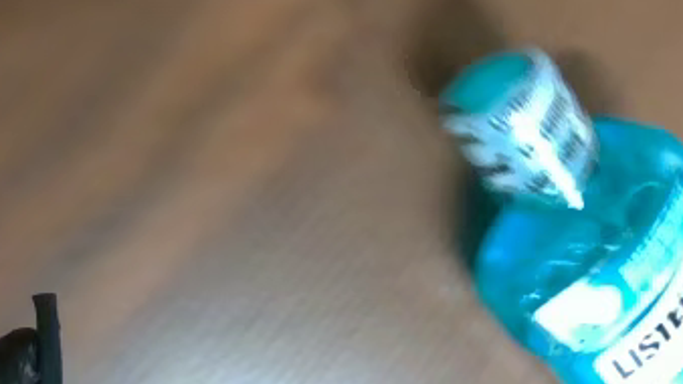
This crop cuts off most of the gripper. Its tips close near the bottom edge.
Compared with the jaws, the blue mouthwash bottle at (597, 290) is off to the right.
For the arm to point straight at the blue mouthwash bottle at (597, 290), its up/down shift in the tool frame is 2 in down.
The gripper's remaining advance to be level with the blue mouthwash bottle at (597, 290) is 3 in.
